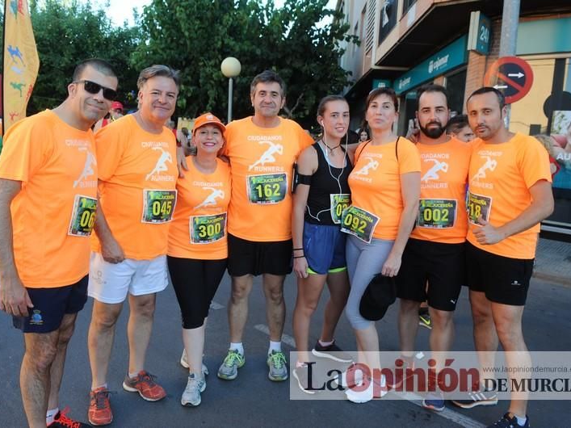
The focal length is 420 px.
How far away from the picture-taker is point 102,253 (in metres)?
2.51

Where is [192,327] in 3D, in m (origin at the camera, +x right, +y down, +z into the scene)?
(-0.63, 0.77, 2.87)

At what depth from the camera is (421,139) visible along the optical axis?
9.82ft

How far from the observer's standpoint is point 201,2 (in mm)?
13527

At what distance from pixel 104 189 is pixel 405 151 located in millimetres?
1907

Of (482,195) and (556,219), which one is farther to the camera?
(556,219)

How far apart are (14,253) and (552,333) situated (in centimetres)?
462

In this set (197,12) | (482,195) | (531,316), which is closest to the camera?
(482,195)

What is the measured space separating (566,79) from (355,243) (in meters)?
7.33

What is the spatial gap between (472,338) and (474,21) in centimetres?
636

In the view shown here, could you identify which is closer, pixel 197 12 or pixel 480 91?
pixel 480 91

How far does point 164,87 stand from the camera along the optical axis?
261 centimetres

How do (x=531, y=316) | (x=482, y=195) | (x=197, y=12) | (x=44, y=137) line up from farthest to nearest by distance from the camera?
(x=197, y=12) → (x=531, y=316) → (x=482, y=195) → (x=44, y=137)

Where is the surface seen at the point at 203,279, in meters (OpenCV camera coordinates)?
(-0.57, 0.46, 2.91)

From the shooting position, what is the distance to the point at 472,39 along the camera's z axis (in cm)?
785

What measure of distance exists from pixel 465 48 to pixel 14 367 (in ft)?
30.9

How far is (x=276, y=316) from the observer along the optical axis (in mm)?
3239

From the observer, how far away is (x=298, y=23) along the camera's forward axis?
45.4 feet

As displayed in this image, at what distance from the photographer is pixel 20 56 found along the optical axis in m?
4.19

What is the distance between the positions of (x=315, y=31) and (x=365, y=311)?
44.3ft

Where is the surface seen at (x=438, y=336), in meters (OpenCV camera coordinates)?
(1.06, 0.85, 2.95)

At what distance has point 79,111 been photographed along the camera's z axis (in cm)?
219

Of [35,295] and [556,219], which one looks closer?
[35,295]
